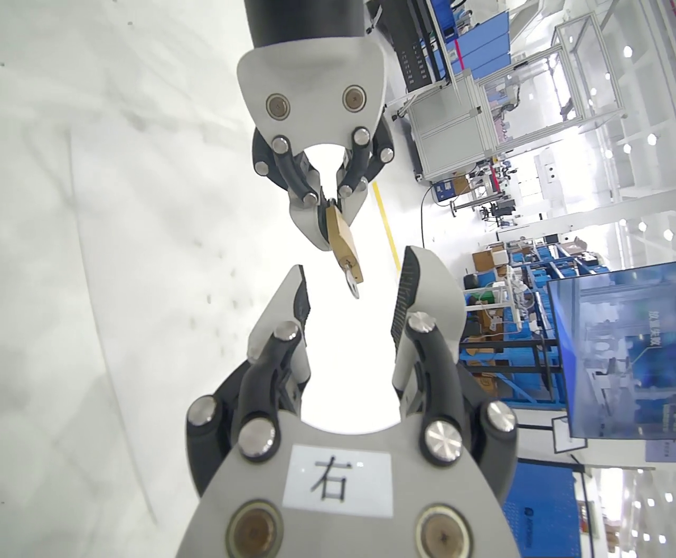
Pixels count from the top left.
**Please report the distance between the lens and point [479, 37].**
5.3 meters

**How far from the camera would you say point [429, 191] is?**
3.4 meters

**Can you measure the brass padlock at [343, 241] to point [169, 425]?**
0.2 meters

